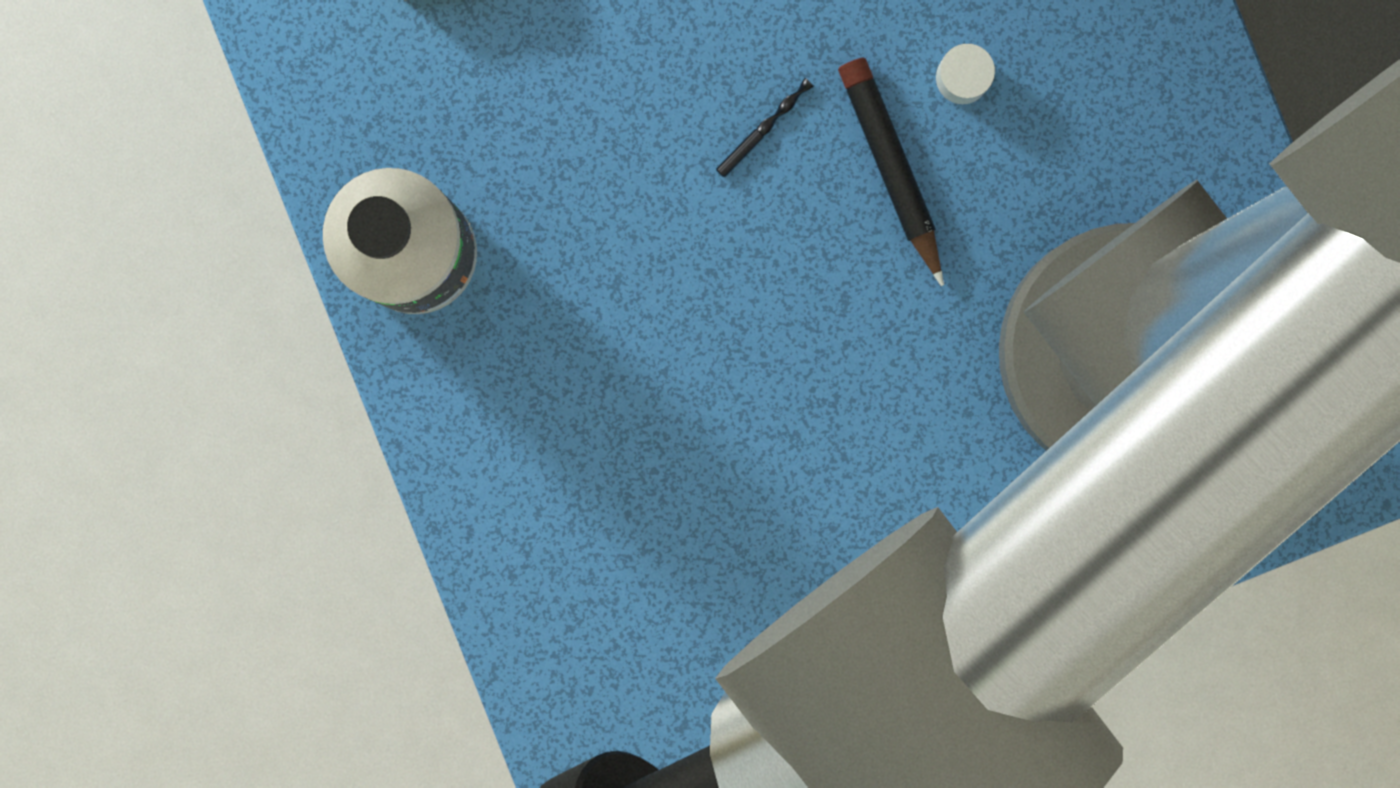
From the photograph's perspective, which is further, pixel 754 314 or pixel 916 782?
pixel 754 314

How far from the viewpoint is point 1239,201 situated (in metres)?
1.429

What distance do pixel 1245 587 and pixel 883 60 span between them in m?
1.014

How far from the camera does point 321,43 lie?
4.698ft

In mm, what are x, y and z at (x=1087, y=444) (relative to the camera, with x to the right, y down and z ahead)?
(137, 18, 919)

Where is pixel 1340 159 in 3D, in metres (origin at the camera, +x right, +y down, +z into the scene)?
(0.212, -0.078, 0.861)

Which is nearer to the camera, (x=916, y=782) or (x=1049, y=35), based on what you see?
(x=916, y=782)

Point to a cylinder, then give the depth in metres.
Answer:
(965,74), 1.405 metres

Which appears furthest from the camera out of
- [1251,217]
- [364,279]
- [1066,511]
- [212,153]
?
[212,153]

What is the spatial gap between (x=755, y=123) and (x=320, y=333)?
954 millimetres

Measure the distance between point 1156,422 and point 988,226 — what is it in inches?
21.19

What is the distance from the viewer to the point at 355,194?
130.0 centimetres

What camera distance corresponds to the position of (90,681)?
2.300m

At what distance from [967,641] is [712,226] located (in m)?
0.543

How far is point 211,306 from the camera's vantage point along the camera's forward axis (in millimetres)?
2307

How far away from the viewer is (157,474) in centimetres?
230.4

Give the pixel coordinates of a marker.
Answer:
(891,161)

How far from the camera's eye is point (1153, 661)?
90.51 inches

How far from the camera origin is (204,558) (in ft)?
7.553
